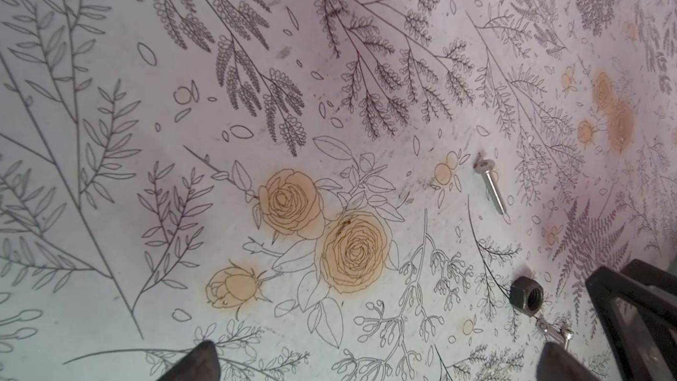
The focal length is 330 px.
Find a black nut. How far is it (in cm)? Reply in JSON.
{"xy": [524, 288], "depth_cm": 21.4}
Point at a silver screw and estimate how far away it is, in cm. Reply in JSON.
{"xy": [486, 167], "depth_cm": 19.3}
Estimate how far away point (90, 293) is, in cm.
11.3
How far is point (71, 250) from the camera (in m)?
0.11
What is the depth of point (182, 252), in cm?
12.6
